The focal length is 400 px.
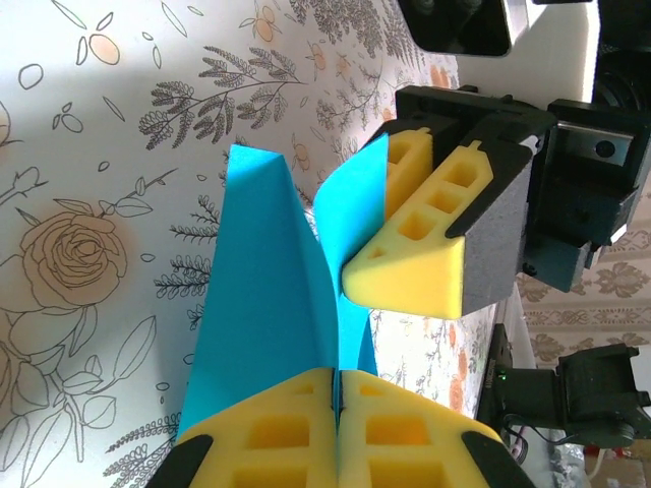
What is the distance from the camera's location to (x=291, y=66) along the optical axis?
0.674ft

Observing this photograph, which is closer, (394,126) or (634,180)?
(634,180)

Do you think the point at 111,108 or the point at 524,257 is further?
the point at 524,257

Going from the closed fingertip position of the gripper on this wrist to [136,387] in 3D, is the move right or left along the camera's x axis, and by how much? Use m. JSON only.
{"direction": "left", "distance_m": 0.058}

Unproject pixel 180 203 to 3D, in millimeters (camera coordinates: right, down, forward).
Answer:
(-52, -14, 137)

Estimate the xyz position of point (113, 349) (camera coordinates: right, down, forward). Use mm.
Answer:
(-61, 30, 112)

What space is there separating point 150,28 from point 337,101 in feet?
0.412

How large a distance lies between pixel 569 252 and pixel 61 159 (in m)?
0.169

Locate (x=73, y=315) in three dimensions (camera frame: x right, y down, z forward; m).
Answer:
(-0.068, 0.019, 0.104)

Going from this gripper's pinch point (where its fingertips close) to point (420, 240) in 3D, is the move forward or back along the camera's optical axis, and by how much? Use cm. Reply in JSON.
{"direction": "forward", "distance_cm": 2.6}

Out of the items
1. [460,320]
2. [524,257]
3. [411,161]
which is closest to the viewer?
[411,161]

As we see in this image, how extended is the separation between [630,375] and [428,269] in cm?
37.0

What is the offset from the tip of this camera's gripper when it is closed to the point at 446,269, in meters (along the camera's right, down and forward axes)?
(0.033, -0.027, 0.024)

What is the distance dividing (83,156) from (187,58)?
60 mm

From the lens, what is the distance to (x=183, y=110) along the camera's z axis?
14.3 centimetres

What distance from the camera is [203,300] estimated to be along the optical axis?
0.140 metres

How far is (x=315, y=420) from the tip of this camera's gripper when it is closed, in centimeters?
2.7

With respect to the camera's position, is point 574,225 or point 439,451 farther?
point 574,225

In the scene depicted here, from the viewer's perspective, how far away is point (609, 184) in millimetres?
133

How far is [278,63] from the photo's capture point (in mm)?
196

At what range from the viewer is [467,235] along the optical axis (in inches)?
4.47

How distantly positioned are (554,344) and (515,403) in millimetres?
391

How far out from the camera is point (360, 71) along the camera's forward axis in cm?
27.5

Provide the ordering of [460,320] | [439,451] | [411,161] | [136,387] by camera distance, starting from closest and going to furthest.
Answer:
1. [439,451]
2. [136,387]
3. [411,161]
4. [460,320]

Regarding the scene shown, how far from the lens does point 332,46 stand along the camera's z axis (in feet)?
0.805

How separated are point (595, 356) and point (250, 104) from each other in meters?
0.411

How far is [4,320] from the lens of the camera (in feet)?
0.302
